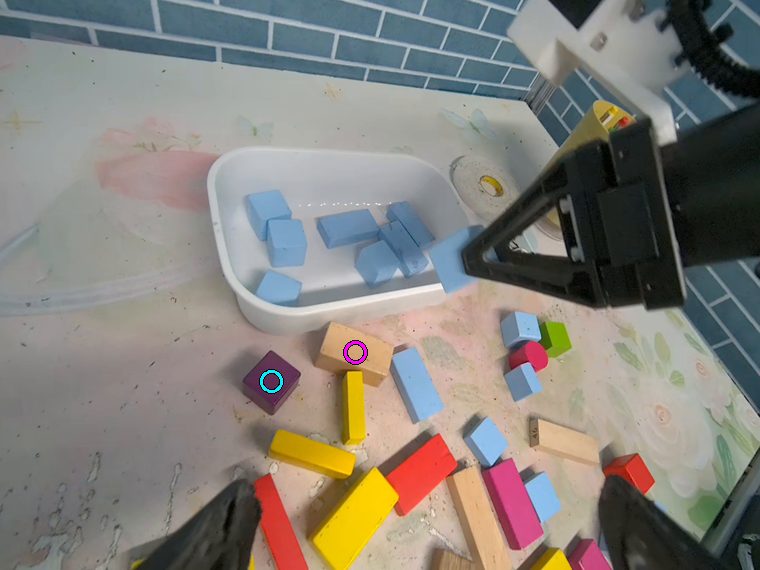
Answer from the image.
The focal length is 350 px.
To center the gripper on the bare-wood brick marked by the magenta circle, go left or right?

Left

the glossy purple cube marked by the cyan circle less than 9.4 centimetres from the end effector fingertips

No

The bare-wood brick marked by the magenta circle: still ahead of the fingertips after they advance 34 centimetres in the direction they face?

No

